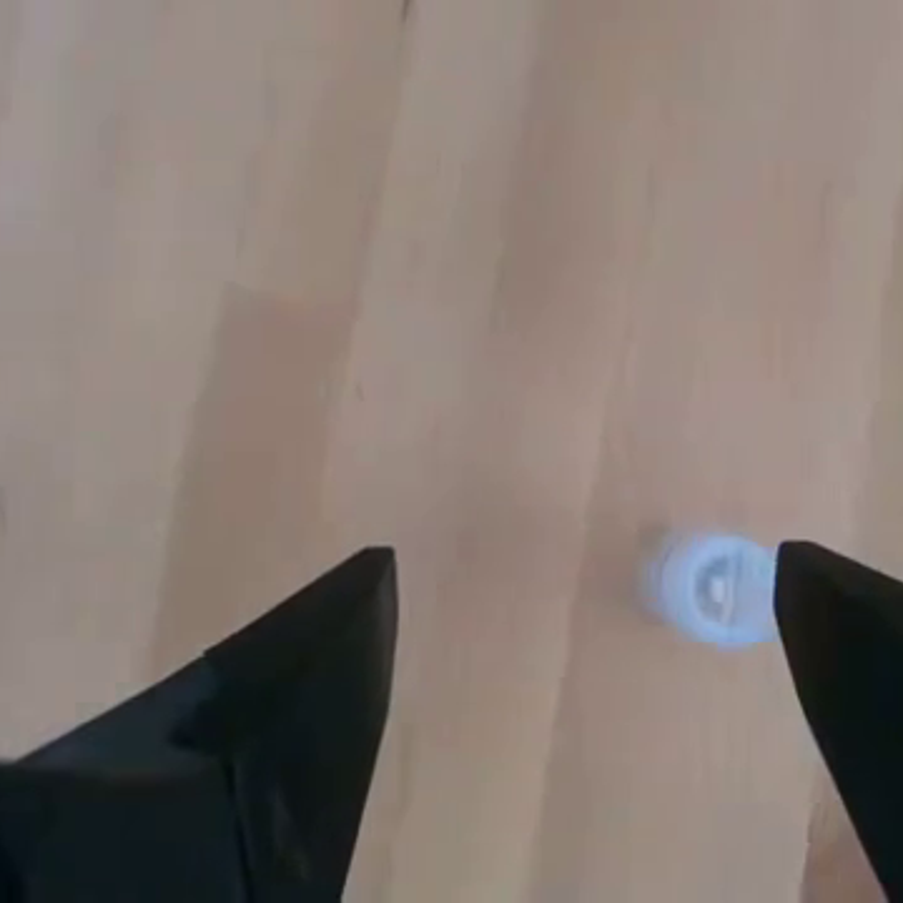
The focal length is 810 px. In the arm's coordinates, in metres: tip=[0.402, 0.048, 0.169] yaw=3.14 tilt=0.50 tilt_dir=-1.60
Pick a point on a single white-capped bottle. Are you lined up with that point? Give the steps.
Single white-capped bottle: pixel (711, 585)
Going straight down, the gripper lands at: (531, 570)
Error right in the image ≈ 0.051 m
Error up in the image ≈ -0.004 m
Image right, in the arm's axes = (cos(yaw), sin(yaw)) = (cos(3.14), sin(3.14)) = (-1.000, 0.002)
Image up, in the arm's axes = (-sin(yaw), cos(yaw)) = (-0.002, -1.000)
Move = error right × image right + error up × image up = 0.051 × (-1.000, 0.002) + (-0.004) × (-0.002, -1.000) = (-0.051, 0.004) m
New position = tip + move = (0.402, 0.048) + (-0.051, 0.004) = (0.351, 0.052) m
Distance to move = √((-0.051)² + 0.004²) = 0.051 m
Lined up (within 0.02 m)? 0.051 ≥ 0.02, so no
